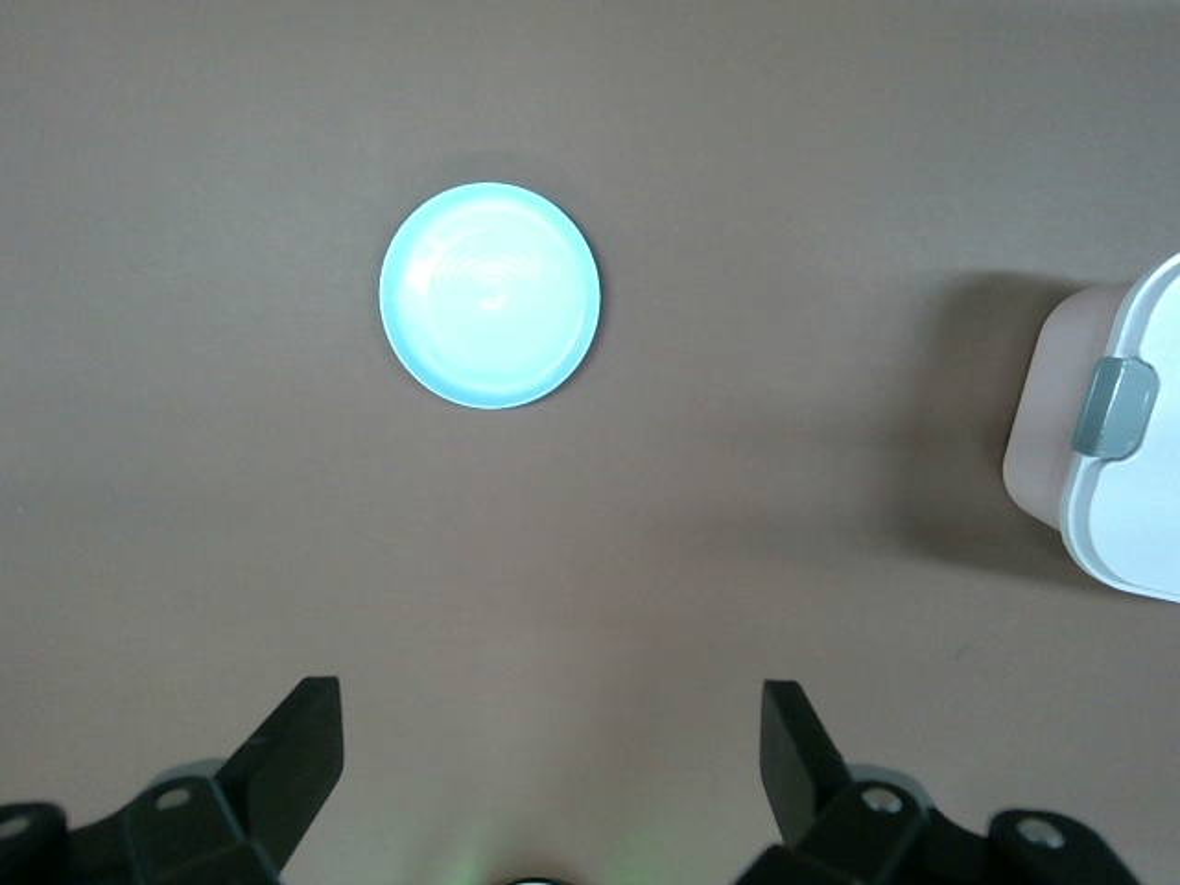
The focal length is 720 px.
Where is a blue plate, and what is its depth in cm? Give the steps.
Pixel: (493, 297)
Endpoints: (490, 183), (490, 408)
Span in the image = 408 - 183 = 225 px
Physical span ~ 18.6 cm
Distance = focal length * physical span / span in the image = 720 * 18.6 / 225 = 59.5 cm
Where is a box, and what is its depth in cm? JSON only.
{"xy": [1116, 445], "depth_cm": 46.3}
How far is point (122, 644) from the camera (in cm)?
68.3
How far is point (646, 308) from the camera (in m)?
0.613
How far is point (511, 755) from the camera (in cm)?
69.0
